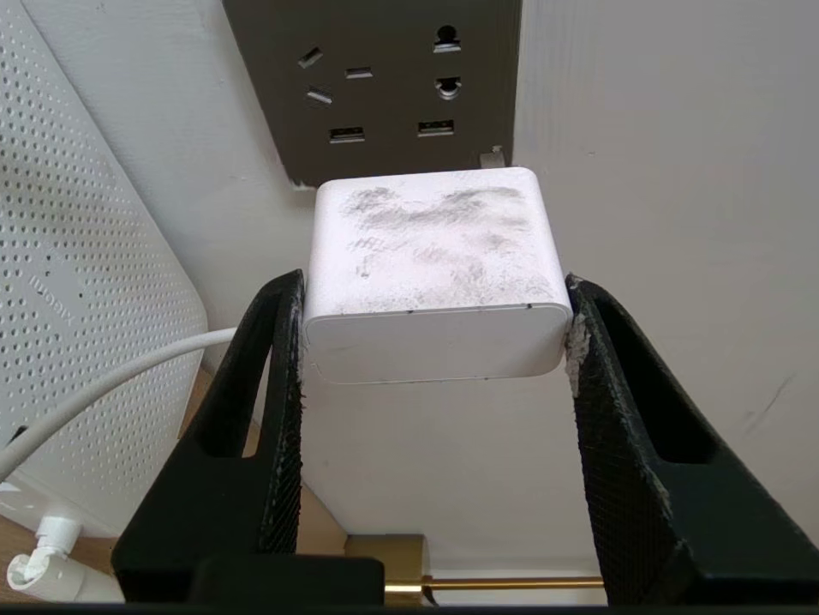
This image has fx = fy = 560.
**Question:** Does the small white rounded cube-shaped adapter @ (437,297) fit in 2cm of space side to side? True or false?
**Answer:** false

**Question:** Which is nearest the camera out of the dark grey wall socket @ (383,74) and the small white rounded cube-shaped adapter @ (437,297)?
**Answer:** small white rounded cube-shaped adapter

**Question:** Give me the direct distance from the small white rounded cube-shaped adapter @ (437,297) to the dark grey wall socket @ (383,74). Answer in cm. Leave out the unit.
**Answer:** 8.1

